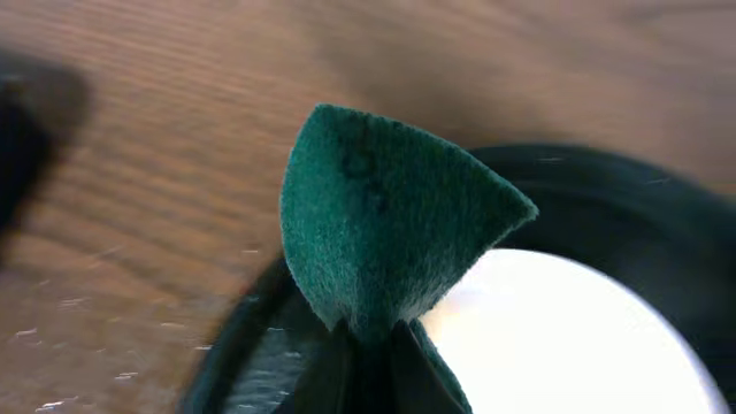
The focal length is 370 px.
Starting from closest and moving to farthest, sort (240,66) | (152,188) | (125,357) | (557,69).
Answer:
(125,357), (152,188), (240,66), (557,69)

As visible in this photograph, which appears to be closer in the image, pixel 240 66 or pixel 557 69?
pixel 240 66

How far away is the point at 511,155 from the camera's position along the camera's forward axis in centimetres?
19.6

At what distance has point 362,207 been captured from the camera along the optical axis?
0.276 ft

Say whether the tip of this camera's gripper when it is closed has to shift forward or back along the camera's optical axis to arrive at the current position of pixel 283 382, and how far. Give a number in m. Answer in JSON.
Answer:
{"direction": "forward", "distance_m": 0.071}

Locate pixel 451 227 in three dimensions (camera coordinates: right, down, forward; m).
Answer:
(0.019, 0.005, 0.088)

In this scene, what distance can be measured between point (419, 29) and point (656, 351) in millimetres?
224

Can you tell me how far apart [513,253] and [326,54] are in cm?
15.7

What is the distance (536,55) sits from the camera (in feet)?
0.795

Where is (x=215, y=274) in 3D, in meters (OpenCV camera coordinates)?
(-0.075, 0.032, 0.180)

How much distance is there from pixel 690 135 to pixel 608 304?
0.449 ft

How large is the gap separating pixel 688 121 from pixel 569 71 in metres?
0.083

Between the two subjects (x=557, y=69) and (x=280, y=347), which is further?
(x=557, y=69)

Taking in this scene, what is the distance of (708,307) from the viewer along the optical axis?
20.0 centimetres

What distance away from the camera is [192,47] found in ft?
0.710

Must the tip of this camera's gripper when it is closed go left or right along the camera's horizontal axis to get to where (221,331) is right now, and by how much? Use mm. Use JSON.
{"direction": "left", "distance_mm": 67}

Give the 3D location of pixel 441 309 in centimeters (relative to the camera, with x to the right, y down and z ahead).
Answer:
(3.4, 5.0, 18.3)

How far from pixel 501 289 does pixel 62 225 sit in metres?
0.218

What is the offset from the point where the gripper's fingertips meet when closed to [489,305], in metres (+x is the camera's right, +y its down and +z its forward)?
(0.060, 0.015, 0.090)

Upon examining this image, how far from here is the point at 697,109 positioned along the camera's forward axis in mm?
244

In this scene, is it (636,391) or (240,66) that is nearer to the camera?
(636,391)

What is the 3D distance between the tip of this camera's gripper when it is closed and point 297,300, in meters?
0.083

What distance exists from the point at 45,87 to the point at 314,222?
8.15 inches

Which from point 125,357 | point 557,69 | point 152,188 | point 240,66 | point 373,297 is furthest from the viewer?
point 557,69

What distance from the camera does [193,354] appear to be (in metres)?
0.169

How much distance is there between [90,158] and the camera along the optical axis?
191 millimetres

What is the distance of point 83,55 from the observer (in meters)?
0.207
